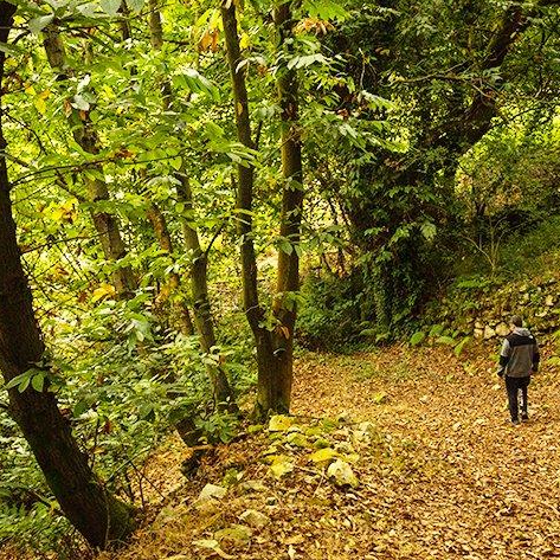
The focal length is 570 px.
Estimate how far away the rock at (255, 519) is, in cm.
528.5
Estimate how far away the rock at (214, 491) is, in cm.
586.5
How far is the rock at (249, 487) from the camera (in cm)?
588.7
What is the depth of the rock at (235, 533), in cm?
500.0
